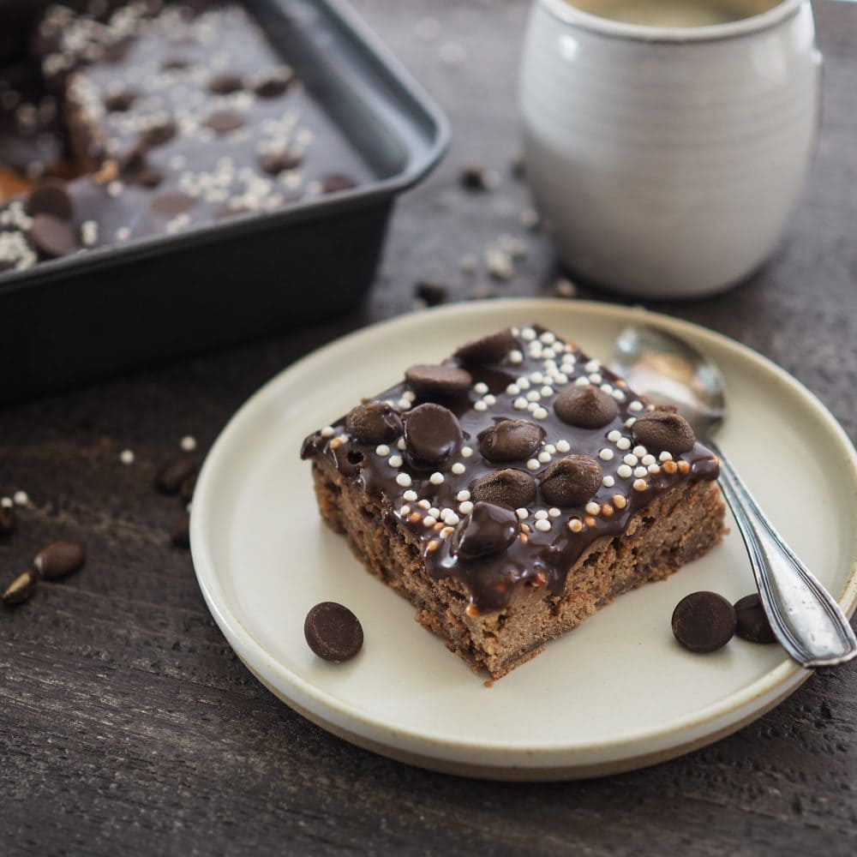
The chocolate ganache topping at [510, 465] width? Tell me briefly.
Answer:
0.055 meters or so.
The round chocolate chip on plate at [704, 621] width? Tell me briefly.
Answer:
0.012 meters or so.
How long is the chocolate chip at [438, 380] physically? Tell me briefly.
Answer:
0.014 meters, roughly.
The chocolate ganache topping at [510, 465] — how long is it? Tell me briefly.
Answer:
Roughly 0.082 meters.
